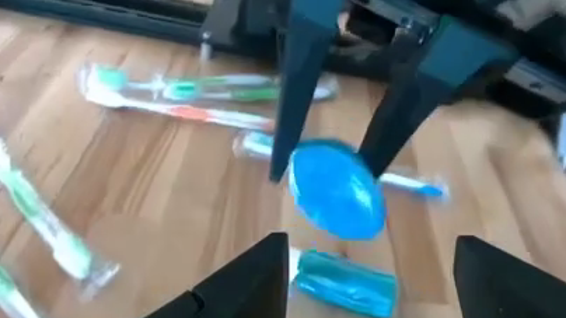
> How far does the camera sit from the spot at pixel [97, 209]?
34.0 cm
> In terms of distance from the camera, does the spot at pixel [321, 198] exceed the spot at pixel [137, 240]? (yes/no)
no
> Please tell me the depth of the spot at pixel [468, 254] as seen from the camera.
9.3 cm
